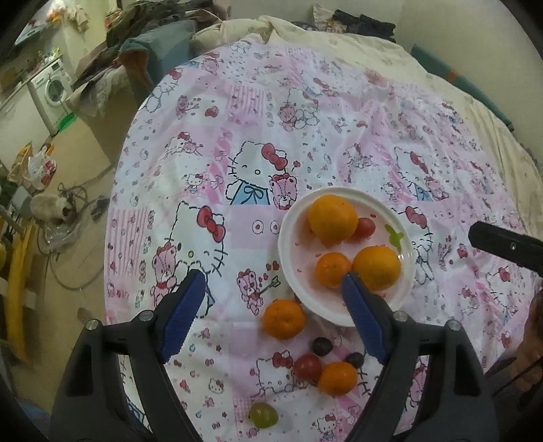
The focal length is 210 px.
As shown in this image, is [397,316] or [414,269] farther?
[414,269]

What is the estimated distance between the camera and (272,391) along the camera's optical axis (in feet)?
0.551

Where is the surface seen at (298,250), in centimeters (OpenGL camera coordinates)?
(3.3, -4.1, -26.5)

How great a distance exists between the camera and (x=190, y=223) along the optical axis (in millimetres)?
237

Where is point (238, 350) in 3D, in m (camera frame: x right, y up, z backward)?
(-0.036, -0.141, -0.190)

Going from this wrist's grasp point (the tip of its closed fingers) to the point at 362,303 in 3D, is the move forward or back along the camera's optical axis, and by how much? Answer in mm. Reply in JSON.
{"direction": "back", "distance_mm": 45}

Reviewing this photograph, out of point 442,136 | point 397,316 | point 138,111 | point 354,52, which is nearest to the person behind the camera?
point 397,316

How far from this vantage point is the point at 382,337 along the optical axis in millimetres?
61

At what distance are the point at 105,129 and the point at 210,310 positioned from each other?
761 millimetres

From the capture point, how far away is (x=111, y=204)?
0.822 feet

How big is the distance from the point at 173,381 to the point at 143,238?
187 millimetres

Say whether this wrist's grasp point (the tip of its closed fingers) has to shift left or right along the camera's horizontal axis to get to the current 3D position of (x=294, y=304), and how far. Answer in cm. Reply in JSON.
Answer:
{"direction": "right", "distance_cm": 2.3}

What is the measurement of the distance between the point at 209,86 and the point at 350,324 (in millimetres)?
487

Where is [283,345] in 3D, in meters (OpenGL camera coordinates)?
(0.012, -0.143, -0.203)

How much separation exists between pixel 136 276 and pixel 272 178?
0.780 feet

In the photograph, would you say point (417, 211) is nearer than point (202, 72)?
Yes

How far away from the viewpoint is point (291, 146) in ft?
1.147

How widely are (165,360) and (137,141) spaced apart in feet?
1.144

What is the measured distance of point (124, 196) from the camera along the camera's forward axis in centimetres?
26.7

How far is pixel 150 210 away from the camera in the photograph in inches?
10.28

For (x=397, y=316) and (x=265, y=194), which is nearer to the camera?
(x=397, y=316)

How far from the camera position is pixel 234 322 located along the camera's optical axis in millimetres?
201

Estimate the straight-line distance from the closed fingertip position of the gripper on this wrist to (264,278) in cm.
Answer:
11.6

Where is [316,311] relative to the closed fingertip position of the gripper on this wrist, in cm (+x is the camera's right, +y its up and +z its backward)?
(4.7, -6.4, -7.3)

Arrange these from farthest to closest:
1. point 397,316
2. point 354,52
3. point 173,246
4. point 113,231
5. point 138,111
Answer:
1. point 354,52
2. point 138,111
3. point 113,231
4. point 173,246
5. point 397,316

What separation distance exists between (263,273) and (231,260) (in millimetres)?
41

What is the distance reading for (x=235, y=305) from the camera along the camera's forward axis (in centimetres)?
21.1
